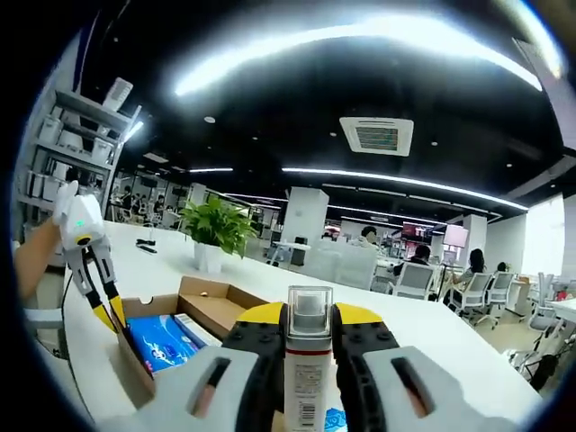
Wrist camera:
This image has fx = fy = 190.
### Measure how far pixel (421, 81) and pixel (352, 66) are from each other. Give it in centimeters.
approximately 72.9 centimeters

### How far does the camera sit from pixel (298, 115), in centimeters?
approximately 240.0 centimeters

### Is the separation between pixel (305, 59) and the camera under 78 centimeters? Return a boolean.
false

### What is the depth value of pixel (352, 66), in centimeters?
approximately 137.3 centimeters

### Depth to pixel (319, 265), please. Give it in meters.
approximately 1.200 meters

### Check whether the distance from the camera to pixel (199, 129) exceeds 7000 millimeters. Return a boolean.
false

